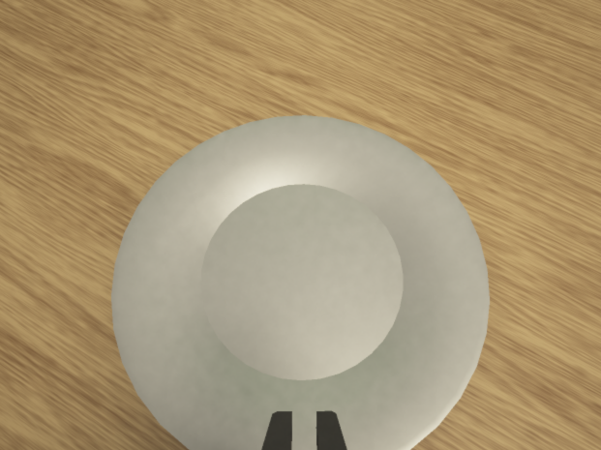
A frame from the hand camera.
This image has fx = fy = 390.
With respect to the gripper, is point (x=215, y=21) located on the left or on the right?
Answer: Left.
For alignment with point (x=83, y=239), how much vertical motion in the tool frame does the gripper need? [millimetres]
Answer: Up: 14mm.
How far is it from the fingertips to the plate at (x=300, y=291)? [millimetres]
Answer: Around 102mm.
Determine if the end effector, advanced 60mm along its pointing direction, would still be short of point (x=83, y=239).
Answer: Yes.
